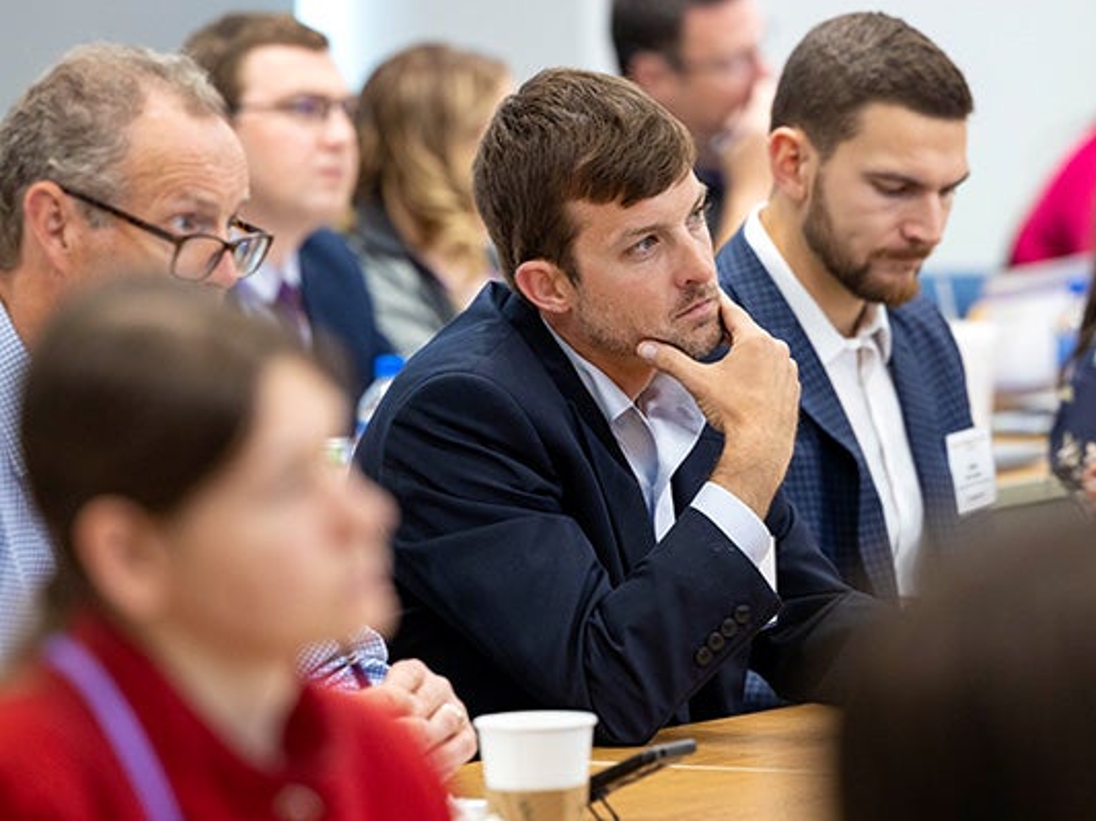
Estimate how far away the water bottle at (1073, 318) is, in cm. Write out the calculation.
Edge pixels: (1077, 277), (1059, 371)
True size ~ 22.5 cm
Size in pixels = sqrt((1077 - 1059)**2 + (371 - 277)**2) = 96 px
Focal length ~ 3940 px
Depth = focal length * true size / size in pixels = 3940 * 22.5 / 96 = 923.4 cm
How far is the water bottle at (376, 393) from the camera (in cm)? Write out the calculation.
Edge pixels: (402, 356), (355, 434)
True size ~ 19.1 cm
Size in pixels = sqrt((402 - 355)**2 + (434 - 356)**2) = 91 px
Depth = focal length * true size / size in pixels = 3940 * 19.1 / 91 = 827.0 cm
